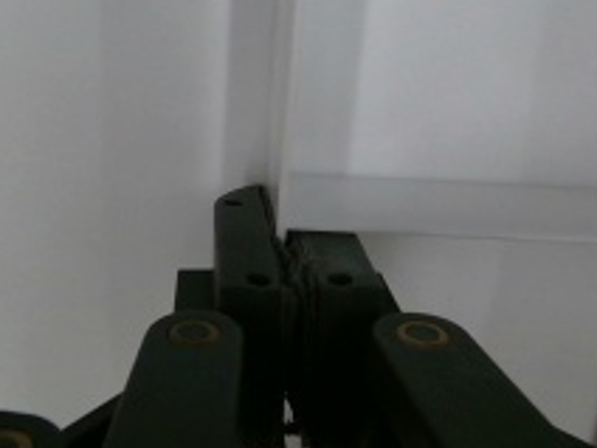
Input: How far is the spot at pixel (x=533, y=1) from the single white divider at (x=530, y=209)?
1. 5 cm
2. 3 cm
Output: 1.
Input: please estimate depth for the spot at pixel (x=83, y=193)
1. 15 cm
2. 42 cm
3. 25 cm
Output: 1.
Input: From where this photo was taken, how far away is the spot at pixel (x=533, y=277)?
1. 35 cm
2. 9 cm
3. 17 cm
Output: 3.
